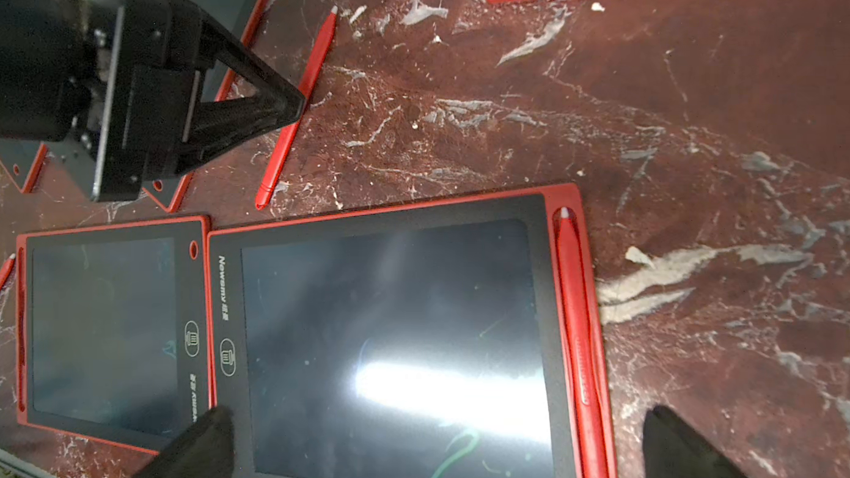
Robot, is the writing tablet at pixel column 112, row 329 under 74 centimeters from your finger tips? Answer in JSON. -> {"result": true}
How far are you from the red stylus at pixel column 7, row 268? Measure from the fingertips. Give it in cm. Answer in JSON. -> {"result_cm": 44.8}
